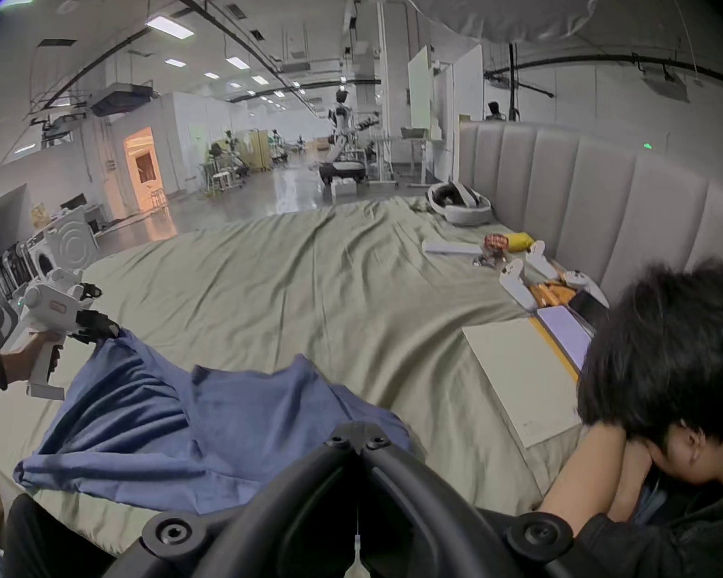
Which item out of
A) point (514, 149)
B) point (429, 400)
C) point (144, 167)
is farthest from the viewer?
point (144, 167)

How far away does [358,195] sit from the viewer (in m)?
3.42

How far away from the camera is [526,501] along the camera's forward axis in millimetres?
176

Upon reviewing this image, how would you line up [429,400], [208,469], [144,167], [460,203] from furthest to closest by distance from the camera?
[144,167] → [460,203] → [429,400] → [208,469]

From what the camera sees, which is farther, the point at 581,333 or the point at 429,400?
the point at 581,333

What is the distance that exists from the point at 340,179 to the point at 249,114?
15.781 ft

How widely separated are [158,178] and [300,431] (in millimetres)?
8137

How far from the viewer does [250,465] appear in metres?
0.23

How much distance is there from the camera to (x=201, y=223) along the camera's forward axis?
131.32 inches

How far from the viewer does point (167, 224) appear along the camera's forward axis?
147.95 inches

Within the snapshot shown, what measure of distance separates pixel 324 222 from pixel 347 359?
2.026 ft

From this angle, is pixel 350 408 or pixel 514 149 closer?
pixel 350 408

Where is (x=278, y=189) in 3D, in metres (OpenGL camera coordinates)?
(-1.488, 1.827, -4.489)

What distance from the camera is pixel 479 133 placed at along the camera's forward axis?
807 mm

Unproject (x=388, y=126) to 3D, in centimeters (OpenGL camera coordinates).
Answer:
(58.7, 354.3, -509.6)

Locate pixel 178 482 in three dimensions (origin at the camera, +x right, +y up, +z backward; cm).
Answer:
(-20.6, -20.8, -19.3)

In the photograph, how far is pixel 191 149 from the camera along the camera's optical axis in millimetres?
5540

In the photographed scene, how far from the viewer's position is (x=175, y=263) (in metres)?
0.72

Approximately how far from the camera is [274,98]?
5.84 meters

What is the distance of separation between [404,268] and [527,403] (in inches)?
14.60

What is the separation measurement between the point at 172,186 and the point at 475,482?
803.2 cm

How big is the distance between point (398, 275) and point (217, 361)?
1.255 feet

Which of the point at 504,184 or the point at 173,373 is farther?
the point at 504,184
